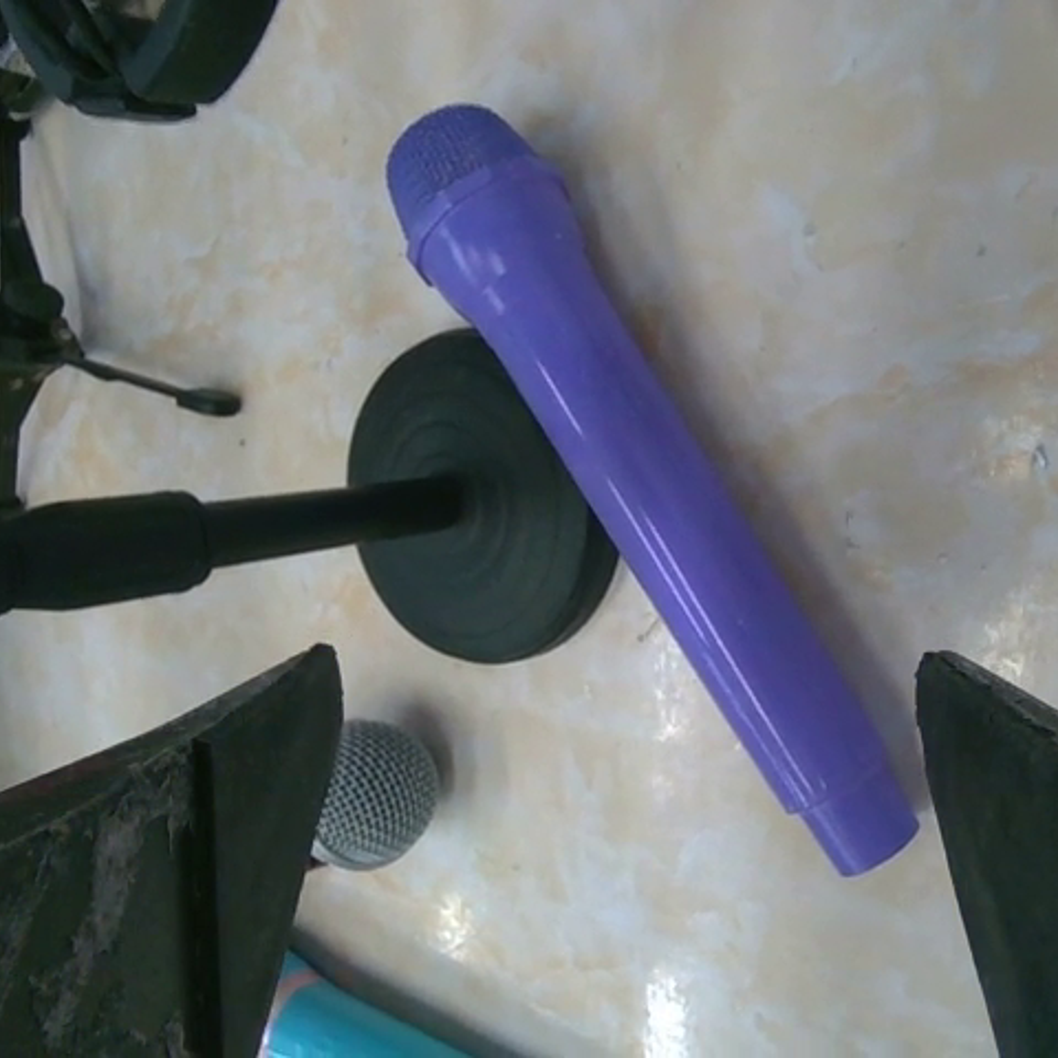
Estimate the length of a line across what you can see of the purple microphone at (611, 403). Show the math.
Physical size ≈ 23.0 cm
Edge pixels: (419, 122), (909, 839)
Size in the image = √((909 - 419)² + (839 - 122)²) = 868 px
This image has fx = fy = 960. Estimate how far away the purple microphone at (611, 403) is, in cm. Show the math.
Depth = focal length × physical size / size in the image = 960 × 23.0 / 868 = 25.4 cm
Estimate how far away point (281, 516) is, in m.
0.243
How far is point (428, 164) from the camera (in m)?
0.256
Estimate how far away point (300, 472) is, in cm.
37.1
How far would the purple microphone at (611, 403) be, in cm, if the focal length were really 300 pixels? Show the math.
Depth = focal length × physical size / size in the image = 300 × 23.0 / 868 = 7.9 cm
